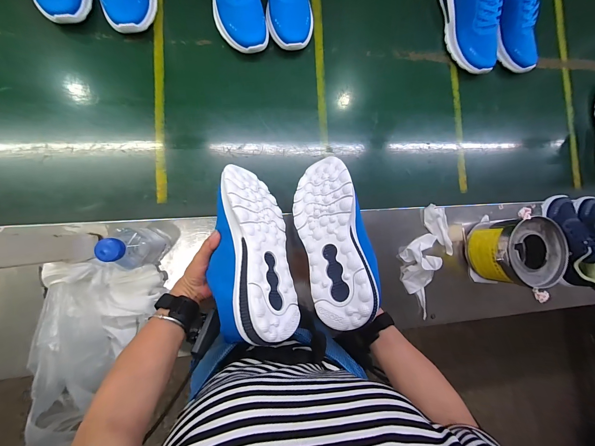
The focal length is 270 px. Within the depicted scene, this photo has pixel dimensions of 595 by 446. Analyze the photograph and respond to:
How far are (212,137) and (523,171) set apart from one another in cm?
78.9

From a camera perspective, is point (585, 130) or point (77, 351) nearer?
point (77, 351)

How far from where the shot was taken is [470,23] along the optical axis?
2.013 ft

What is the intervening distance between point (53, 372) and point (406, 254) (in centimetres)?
64.3

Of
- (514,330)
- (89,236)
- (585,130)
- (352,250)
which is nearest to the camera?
(352,250)

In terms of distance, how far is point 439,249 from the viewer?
618mm

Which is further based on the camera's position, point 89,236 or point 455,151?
point 455,151

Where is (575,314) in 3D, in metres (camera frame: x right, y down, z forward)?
(1.382, 0.456, 1.338)

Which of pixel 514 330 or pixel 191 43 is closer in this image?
pixel 191 43

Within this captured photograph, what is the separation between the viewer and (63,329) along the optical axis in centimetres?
39.5

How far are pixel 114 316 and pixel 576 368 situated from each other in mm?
2070

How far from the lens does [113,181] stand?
0.53 meters

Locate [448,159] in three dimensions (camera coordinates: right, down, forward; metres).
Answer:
(0.370, -0.154, 0.658)

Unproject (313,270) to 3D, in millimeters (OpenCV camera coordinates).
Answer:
(23, 69, 393)

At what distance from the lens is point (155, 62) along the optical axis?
1.808 ft

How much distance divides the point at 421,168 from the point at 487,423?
146.6 cm

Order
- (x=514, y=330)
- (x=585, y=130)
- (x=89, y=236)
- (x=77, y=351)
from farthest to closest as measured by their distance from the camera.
1. (x=514, y=330)
2. (x=585, y=130)
3. (x=89, y=236)
4. (x=77, y=351)

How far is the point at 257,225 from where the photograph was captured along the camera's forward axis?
38.5 cm

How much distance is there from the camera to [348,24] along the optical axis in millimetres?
973

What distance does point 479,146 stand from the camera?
0.68 meters

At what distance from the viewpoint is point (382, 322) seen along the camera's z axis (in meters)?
0.43

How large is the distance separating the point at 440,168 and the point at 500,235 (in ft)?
0.69

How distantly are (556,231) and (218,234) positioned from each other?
655 millimetres
